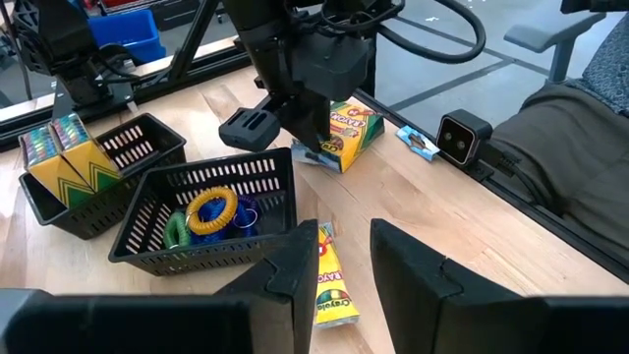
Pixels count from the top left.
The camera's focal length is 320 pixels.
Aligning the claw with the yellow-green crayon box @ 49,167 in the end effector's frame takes 0.268m to the left and 0.037m down.
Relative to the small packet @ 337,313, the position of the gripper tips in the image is higher.
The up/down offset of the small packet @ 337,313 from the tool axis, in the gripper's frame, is 0.118m down.
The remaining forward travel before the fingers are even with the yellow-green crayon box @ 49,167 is 0.190m.
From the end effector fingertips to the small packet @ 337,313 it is 0.149m.
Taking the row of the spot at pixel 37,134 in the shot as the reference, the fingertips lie below it.
